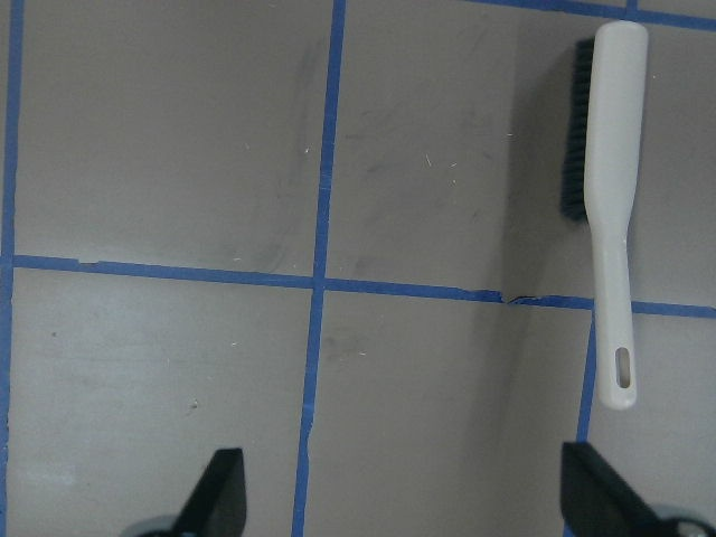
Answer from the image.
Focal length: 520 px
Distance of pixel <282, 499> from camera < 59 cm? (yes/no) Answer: yes
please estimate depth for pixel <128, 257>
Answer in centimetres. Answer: 41.2 cm
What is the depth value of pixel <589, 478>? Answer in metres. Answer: 0.127 m
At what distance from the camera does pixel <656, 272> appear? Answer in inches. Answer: 17.4 in
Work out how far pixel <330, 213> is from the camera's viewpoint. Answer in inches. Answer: 16.5 in
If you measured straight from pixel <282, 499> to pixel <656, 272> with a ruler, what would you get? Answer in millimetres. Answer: 372 mm
